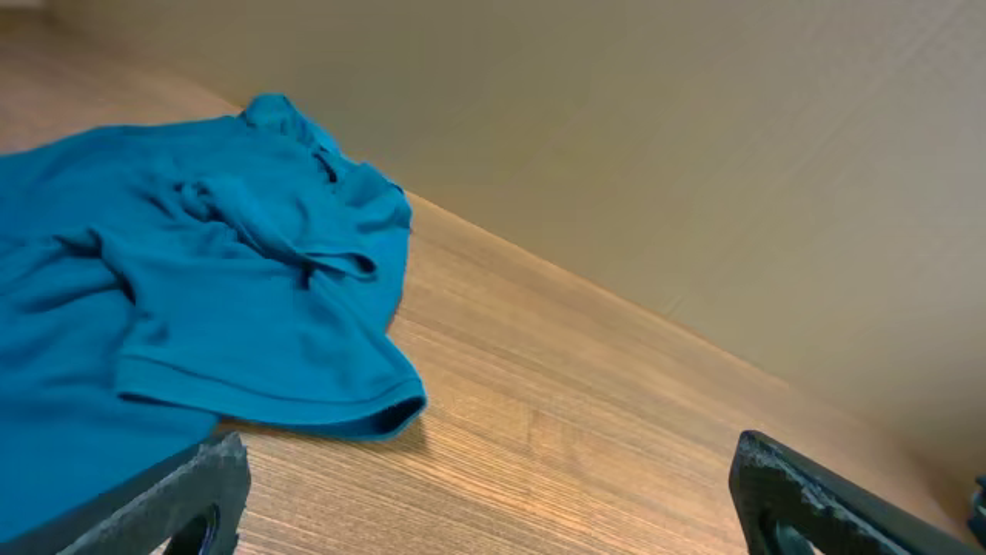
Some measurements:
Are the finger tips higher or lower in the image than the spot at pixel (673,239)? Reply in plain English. In the image, the finger tips appear lower than the spot at pixel (673,239).
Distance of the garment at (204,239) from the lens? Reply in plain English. It's 13.1 inches away.
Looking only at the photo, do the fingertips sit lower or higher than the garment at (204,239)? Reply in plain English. In the photo, the fingertips appear lower than the garment at (204,239).
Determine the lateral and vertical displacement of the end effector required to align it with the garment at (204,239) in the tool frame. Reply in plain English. It's 7.7 inches left and 2.0 inches down.
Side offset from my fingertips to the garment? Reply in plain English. 7.7 inches left or so.
